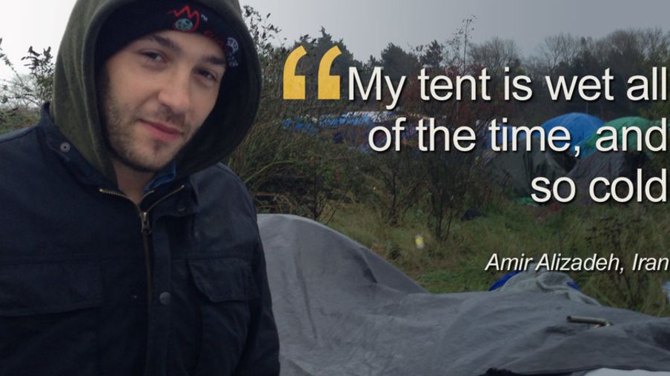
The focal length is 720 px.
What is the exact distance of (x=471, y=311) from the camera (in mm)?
3334

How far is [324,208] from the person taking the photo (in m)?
7.43

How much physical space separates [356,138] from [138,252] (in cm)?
721

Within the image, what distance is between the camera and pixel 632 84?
10.7 metres

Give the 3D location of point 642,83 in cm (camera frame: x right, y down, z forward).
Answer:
(404, -138, 960)

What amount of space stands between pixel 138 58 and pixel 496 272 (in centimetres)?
491

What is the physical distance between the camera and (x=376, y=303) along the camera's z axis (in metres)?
3.92

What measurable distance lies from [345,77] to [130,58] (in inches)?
352

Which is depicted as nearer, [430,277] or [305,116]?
[430,277]

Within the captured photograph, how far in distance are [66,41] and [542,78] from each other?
19.4 metres

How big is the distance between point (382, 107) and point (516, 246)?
9.47ft

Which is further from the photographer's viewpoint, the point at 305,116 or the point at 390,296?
the point at 305,116

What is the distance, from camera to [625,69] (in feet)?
81.0

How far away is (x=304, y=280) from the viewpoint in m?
4.08

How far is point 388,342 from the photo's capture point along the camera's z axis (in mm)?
3449

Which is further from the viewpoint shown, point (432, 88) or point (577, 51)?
point (577, 51)

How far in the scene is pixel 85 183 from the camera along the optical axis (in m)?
1.40

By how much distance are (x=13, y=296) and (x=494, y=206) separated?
24.4 ft

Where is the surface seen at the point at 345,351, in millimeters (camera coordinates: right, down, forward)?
(48, 800, 3560)

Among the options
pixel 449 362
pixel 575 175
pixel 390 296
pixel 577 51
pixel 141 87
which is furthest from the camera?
pixel 577 51

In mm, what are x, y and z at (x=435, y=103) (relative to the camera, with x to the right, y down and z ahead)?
(1060, -890, 7662)

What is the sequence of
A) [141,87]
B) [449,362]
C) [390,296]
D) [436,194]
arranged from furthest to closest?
[436,194] → [390,296] → [449,362] → [141,87]

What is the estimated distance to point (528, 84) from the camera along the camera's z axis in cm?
944
